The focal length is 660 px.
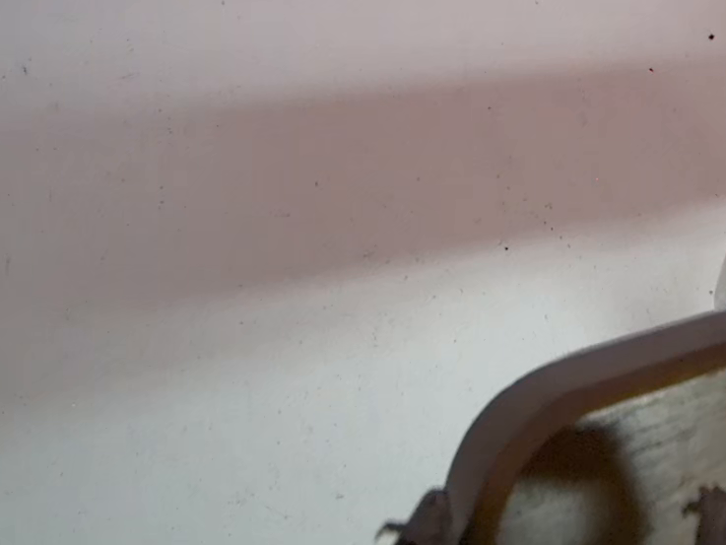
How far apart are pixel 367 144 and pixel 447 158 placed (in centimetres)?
3.4

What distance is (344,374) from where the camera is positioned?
26.1 centimetres

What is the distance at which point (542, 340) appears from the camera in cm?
26.7

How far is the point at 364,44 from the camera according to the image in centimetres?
29.6

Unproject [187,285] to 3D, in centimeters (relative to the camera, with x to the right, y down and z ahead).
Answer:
(-5.7, 0.2, 26.7)

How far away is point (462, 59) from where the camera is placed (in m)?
0.298

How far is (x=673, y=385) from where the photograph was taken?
0.337 feet

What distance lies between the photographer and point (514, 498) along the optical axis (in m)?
0.103

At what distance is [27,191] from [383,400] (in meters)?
0.140

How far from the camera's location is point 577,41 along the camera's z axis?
30.6 cm

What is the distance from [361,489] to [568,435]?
159 millimetres

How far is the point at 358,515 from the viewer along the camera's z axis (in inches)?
9.86

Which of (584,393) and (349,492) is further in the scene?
(349,492)

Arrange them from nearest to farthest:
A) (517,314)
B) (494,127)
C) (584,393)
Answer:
(584,393), (517,314), (494,127)

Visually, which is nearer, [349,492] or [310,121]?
[349,492]

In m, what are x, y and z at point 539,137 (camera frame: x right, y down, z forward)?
(0.079, -0.057, 0.290)

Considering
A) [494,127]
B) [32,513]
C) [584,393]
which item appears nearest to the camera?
[584,393]

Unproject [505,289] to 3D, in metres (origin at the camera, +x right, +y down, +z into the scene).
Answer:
(0.059, 0.007, 0.272)

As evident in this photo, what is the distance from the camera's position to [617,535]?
105mm

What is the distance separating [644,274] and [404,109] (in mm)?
126

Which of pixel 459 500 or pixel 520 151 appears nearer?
pixel 459 500

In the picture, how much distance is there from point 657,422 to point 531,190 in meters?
0.191

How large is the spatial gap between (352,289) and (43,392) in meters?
0.096
